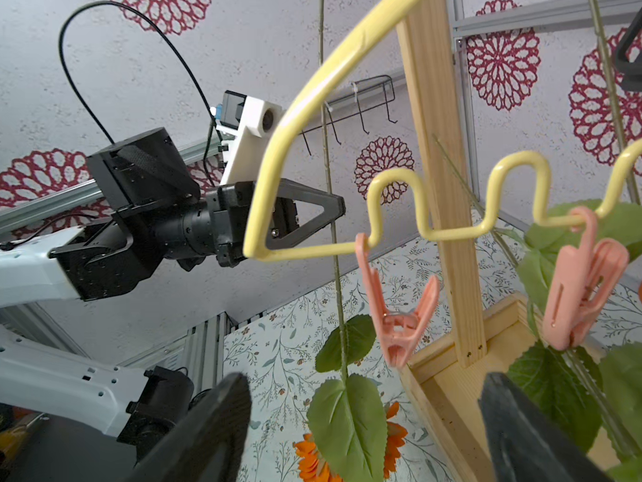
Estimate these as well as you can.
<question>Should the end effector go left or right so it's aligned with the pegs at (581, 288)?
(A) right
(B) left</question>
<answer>A</answer>
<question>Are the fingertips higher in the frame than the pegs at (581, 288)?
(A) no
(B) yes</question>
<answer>A</answer>
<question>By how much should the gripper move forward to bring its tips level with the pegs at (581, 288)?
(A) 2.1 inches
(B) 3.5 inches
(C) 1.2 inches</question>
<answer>A</answer>
